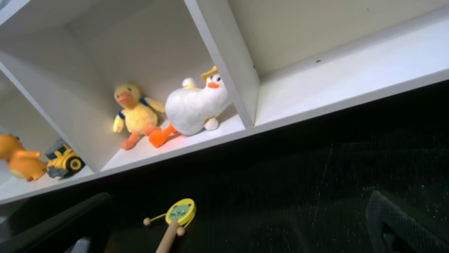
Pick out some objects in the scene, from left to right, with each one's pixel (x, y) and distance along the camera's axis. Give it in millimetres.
- orange toy dinosaur: [22, 163], 552 mm
- yellow toy bulldozer: [63, 161], 463 mm
- yellow plush duck: [137, 114], 468 mm
- yellow rattle drum: [178, 217], 348 mm
- white plush duck: [189, 109], 350 mm

